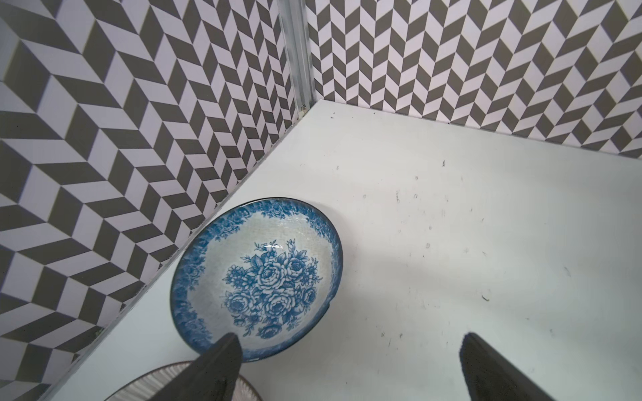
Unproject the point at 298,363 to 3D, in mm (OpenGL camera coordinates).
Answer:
(-29, -117, -182)

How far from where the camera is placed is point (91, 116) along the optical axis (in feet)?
0.674

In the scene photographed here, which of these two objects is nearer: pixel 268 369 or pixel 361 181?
pixel 268 369

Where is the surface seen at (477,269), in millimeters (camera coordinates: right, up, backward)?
(149, -57, -232)

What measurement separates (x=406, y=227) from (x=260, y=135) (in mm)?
301

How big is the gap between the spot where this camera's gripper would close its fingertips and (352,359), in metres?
0.110

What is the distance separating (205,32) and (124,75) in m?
0.108

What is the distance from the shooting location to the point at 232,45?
310 mm

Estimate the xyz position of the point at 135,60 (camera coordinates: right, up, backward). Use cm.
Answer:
(-19.6, 13.8, -22.2)

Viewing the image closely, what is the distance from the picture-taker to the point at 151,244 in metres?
0.280

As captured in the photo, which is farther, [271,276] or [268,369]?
[271,276]

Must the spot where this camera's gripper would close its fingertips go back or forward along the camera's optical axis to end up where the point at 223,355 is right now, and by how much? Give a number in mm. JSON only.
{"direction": "back", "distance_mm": 17}

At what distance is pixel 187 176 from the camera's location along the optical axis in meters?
0.300

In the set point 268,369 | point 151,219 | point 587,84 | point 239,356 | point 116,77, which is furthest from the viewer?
point 587,84

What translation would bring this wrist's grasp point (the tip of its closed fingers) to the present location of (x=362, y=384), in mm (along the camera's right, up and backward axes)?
(22, -75, -78)

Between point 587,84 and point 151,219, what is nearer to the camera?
point 151,219

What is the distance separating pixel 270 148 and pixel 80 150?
27.3 centimetres

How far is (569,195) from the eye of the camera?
293 mm

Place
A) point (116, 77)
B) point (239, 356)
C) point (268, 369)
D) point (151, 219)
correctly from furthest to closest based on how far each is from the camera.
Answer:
point (151, 219)
point (116, 77)
point (268, 369)
point (239, 356)

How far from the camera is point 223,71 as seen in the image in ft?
1.009

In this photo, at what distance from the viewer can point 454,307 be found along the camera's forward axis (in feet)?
0.689

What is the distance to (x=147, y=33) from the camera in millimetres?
223

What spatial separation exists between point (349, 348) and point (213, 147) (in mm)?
304

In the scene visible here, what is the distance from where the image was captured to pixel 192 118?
0.287 m

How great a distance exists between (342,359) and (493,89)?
0.424 m

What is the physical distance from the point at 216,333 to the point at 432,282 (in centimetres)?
20.9

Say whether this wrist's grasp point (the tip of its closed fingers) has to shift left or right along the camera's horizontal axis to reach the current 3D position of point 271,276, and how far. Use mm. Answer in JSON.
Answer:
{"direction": "left", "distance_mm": 64}
